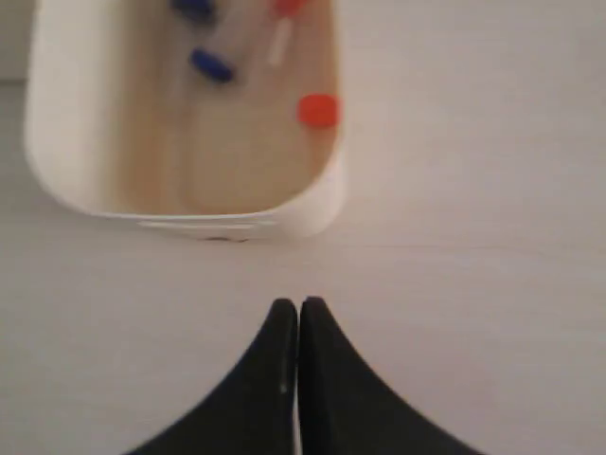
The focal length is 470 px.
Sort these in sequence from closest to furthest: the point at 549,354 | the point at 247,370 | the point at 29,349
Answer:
the point at 247,370, the point at 549,354, the point at 29,349

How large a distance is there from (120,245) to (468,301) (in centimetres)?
28.0

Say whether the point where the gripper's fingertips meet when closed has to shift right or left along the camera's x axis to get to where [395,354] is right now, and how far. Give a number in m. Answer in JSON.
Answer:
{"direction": "right", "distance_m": 0.068}

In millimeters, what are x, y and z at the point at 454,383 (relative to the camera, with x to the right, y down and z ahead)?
(107, 122, 327)

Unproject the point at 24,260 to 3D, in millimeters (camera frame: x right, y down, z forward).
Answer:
(-240, 45, 407)

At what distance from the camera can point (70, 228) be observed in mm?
407

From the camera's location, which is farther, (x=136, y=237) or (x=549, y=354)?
(x=136, y=237)

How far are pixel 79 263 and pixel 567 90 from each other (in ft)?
1.380

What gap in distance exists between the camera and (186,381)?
359 millimetres

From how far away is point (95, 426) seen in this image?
0.363 meters

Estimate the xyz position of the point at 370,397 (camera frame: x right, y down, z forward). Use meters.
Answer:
(0.011, 0.030, 0.074)

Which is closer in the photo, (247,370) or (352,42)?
(247,370)

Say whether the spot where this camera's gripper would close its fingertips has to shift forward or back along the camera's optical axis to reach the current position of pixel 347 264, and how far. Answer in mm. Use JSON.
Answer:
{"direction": "forward", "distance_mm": 239}

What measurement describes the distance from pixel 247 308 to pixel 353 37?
9.72 inches

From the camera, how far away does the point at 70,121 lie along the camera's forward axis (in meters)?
0.290

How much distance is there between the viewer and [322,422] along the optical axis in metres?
0.069

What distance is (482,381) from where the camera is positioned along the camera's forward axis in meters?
0.324

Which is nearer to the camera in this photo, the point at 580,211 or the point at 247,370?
the point at 247,370

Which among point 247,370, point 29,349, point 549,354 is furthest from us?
point 29,349

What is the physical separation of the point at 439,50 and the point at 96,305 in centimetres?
35.5

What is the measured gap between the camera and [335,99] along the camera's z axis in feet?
1.265

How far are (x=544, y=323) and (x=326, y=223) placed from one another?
16.9 cm

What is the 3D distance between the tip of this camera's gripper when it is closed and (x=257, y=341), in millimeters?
29

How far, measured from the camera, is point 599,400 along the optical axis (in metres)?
0.310

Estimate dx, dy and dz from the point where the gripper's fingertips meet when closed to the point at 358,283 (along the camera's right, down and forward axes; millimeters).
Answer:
(44, 26, 235)

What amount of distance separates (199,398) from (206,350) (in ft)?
0.114

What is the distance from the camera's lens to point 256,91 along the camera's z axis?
40.7cm
